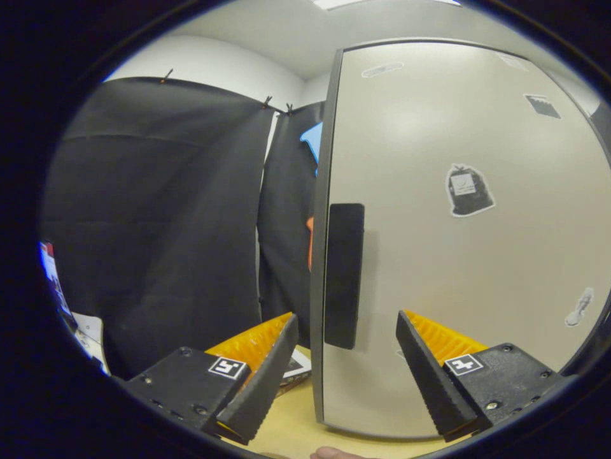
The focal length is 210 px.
Point (x=217, y=267) is more remote from the camera than point (x=177, y=243) by 9.7 centimetres.
The distance between the lens and point (x=203, y=340) is 64.5 centimetres.
In this image, the depth of point (x=401, y=322) is roughly 11.9 centimetres.
Measured from the camera, the closer of point (x=251, y=200) and point (x=344, y=89) is point (x=344, y=89).
The estimated depth of point (x=191, y=208) from the camera is 63.4 centimetres.
distance from point (x=191, y=208) to point (x=251, y=200) is roughly 24.1 centimetres
The distance separating point (x=344, y=89) and point (x=177, y=243) is roughly 70.1 centimetres.
